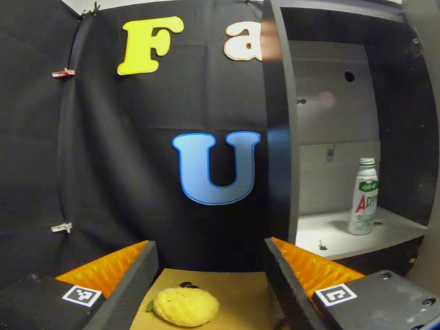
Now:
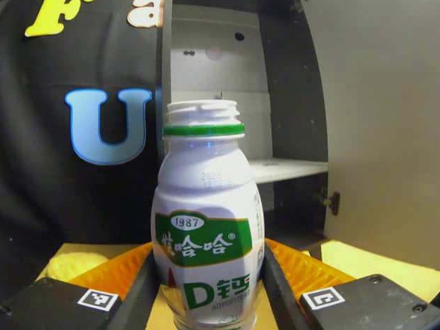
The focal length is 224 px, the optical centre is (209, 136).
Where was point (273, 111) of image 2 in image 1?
[382, 160]
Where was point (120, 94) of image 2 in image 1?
[228, 137]
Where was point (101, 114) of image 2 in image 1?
[210, 158]
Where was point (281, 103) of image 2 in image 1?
[391, 154]
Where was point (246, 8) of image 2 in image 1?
[351, 40]
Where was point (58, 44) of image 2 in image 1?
[157, 83]
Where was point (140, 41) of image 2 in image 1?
[242, 77]
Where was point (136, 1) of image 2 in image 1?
[229, 29]
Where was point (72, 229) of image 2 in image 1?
[174, 257]
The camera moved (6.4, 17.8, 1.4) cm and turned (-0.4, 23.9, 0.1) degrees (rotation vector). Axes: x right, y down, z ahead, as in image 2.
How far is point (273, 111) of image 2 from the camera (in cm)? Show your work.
In image 1: (382, 160)
Lens distortion: too large to triangulate
Estimated depth ≈ 73.0 cm
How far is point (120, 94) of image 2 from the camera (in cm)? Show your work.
In image 1: (228, 137)
Lens distortion: too large to triangulate
Estimated depth ≈ 79.8 cm
